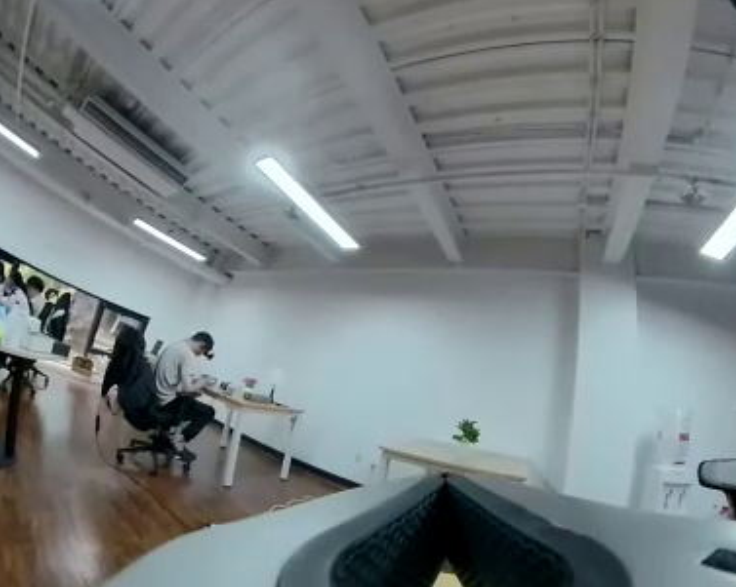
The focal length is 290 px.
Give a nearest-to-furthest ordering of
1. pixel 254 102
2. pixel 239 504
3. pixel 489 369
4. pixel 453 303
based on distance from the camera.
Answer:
pixel 239 504 → pixel 254 102 → pixel 489 369 → pixel 453 303

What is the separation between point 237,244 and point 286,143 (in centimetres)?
211.5

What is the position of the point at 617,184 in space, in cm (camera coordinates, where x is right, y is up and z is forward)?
(161.7, 78.9, 148.0)

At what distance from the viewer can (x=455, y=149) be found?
6.445ft

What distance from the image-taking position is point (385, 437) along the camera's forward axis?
2640 mm

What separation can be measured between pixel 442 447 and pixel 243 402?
159.8cm

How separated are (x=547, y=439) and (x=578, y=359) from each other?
723mm

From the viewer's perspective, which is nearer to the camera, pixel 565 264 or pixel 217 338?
pixel 565 264

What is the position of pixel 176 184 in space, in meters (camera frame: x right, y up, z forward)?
(-1.942, 1.091, 2.789)

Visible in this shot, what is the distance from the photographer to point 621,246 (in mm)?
1775

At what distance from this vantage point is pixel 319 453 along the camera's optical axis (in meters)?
2.931

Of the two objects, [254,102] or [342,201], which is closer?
[254,102]

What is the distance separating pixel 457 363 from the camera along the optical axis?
2555 millimetres

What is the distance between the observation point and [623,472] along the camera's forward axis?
4.589ft

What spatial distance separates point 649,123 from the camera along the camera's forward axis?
0.955 m

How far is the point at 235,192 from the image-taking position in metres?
3.297

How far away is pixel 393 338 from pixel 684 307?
2.799 meters

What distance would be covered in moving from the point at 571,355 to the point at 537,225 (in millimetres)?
1229

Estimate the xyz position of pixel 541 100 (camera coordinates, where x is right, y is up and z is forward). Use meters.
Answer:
(0.958, 1.186, 1.396)

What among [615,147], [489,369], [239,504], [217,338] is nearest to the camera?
[615,147]

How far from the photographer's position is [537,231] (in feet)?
7.990

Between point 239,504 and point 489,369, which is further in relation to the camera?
point 489,369

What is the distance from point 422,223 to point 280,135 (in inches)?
60.61
